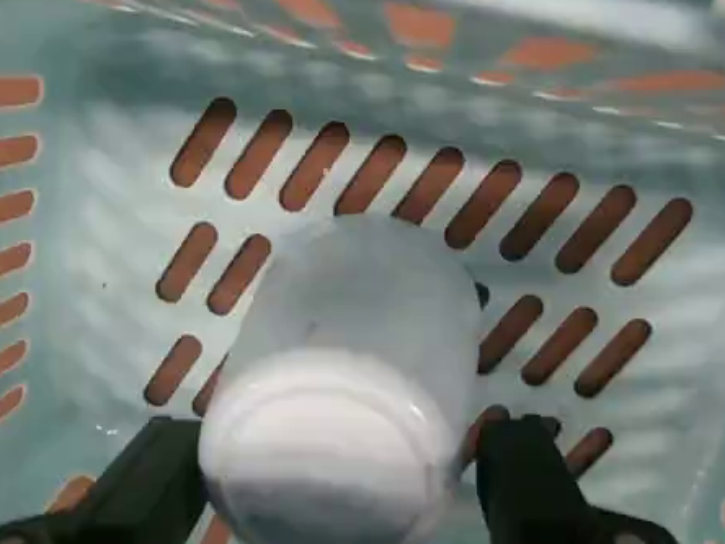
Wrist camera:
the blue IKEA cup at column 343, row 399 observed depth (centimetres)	12
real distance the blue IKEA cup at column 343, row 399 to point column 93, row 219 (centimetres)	13
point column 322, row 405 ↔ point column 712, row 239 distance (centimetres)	14
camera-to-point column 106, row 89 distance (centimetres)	20
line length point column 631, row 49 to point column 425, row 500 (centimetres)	9
